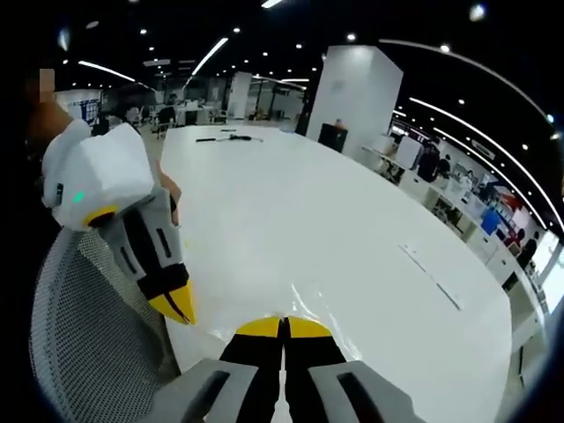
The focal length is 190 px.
Question: Where along the depth axis is point [156, 233], counting from the camera? [centimeters]
Answer: Roughly 13.2 cm.

Question: Point [216, 74] or point [200, 286], which one's closer?
Answer: point [200, 286]

Question: I need the actual distance from point [180, 318] to point [200, 286], not the on-screen one. [centimeters]
Answer: Looks like 9.7 cm.

